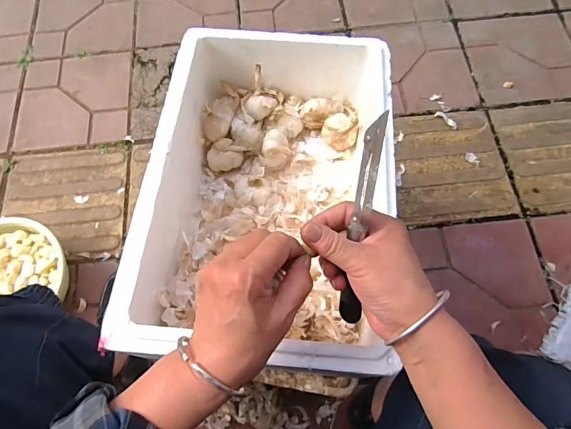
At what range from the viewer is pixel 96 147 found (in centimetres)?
95.8

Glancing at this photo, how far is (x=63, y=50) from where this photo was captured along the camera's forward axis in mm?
1070

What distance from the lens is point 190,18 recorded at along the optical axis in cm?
110.5

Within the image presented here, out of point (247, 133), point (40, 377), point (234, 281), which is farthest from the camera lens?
point (247, 133)

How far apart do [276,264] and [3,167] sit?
3.247ft

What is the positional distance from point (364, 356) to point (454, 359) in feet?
0.36

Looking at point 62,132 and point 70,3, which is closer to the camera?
point 62,132

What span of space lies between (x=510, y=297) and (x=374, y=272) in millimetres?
674

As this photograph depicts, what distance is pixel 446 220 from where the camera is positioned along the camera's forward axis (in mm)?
863

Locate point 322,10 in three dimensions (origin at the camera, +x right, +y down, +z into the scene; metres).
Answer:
(0.108, -0.601, 1.111)

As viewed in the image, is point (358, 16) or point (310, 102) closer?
point (310, 102)

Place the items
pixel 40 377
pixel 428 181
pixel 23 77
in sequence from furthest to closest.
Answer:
pixel 23 77 → pixel 428 181 → pixel 40 377

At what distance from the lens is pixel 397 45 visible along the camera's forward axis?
1.05 metres

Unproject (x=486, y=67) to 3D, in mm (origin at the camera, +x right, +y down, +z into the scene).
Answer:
(548, -400, 1028)

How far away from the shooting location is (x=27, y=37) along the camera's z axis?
3.588ft

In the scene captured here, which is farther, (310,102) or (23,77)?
(23,77)

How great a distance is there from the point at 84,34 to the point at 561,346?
141.8cm

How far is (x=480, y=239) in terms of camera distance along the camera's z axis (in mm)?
842

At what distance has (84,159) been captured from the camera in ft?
3.12

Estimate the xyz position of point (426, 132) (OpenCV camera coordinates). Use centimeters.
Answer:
(35.8, -20.7, 95.6)

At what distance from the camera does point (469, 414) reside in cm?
25.7

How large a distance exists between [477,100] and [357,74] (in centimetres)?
59.0

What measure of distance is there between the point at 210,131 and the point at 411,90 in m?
0.64
